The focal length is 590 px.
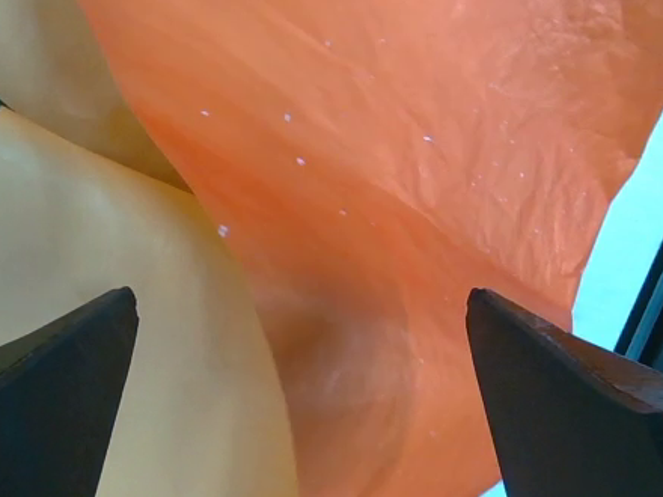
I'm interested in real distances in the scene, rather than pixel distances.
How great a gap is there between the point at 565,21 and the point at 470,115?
0.200ft

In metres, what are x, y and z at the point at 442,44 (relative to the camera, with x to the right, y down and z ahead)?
(0.046, -0.086, 0.247)

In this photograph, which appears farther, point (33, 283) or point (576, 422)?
point (33, 283)

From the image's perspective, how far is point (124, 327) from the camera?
0.138 metres

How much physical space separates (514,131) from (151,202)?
171 millimetres

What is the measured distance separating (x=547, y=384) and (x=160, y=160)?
16.8cm

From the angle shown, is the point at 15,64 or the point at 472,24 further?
the point at 472,24

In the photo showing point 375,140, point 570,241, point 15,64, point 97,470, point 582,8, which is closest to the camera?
point 97,470

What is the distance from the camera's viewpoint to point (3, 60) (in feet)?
0.629

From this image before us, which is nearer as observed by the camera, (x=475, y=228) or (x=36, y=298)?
(x=36, y=298)

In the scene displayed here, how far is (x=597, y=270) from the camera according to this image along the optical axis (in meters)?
0.332

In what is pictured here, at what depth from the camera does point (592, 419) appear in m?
0.086

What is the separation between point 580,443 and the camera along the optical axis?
9.0 centimetres

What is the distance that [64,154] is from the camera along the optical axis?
16.6 cm

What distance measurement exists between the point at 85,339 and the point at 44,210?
0.219ft

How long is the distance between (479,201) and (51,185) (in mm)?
179

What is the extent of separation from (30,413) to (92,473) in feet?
0.114

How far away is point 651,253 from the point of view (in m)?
0.345

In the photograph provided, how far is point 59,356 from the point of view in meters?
0.102

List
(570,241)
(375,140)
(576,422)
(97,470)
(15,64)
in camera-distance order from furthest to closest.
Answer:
(570,241) → (375,140) → (15,64) → (97,470) → (576,422)

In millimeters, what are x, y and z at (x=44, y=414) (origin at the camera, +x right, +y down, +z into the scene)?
(-48, 28, 96)

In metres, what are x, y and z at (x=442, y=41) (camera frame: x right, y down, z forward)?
(0.046, -0.087, 0.247)

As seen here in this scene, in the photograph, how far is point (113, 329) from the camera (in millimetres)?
130
